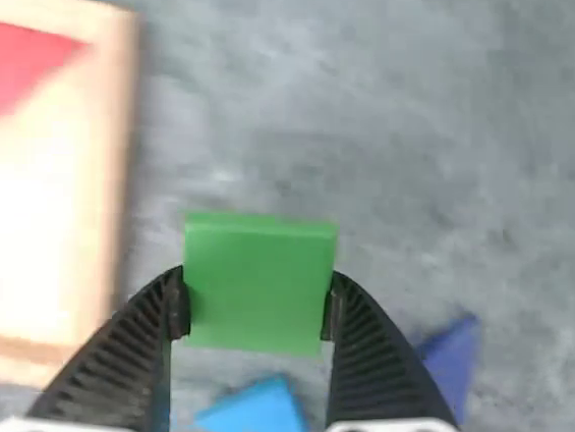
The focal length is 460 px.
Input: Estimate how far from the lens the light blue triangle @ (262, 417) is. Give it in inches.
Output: Around 6.3 inches.
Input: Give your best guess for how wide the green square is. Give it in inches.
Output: Around 1.5 inches.
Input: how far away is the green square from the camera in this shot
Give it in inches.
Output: Around 4.7 inches.
